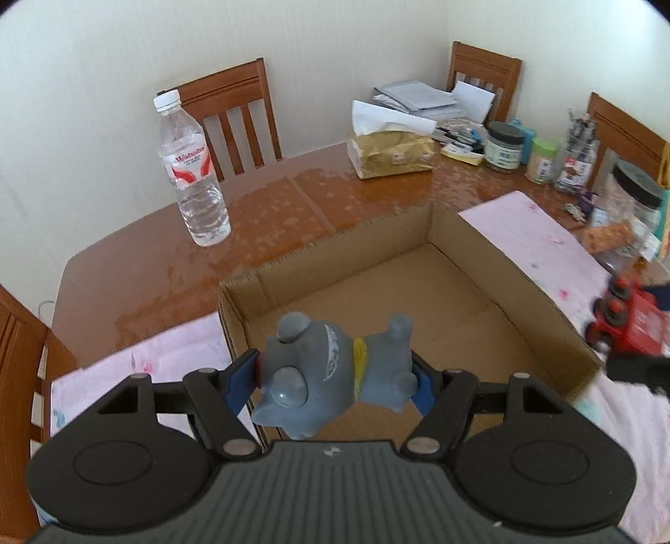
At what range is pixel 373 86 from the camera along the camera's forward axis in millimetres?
1168

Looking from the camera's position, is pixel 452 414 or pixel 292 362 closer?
pixel 452 414

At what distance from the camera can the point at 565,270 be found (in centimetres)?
32.7

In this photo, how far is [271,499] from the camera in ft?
0.144

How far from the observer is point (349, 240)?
30.9 cm

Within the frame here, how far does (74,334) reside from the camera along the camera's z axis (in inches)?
13.28

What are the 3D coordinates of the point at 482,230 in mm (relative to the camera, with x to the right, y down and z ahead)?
(205, -70, 387)

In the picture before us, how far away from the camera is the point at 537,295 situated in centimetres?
22.9

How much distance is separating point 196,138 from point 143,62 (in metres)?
0.827

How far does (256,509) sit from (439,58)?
1.696m

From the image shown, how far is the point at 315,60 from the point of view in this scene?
98.8 centimetres

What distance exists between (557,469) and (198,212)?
42.2cm

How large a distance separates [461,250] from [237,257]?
0.907ft

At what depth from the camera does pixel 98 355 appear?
0.312m

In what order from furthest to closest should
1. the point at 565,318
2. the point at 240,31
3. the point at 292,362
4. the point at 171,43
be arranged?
the point at 240,31 → the point at 171,43 → the point at 565,318 → the point at 292,362

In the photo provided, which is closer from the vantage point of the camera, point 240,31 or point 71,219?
point 240,31

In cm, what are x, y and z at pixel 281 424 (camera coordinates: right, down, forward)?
(-2.0, 5.8, 11.7)

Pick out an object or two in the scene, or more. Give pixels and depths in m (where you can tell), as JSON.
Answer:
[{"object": "grey rubber toy animal", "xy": [331, 368], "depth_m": 0.114}, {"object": "wooden table", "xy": [168, 268], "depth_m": 0.401}, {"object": "red train", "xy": [628, 322]}, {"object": "water bottle", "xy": [193, 176]}, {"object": "open cardboard box", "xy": [473, 234], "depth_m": 0.286}]
